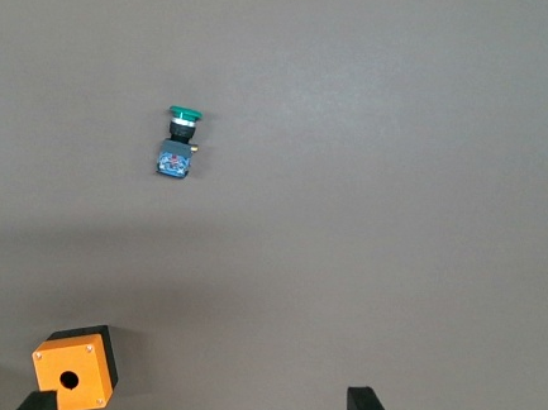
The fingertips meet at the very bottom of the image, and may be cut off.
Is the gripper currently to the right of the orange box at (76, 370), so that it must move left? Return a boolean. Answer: True
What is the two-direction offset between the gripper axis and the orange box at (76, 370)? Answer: Left 168 mm and down 158 mm
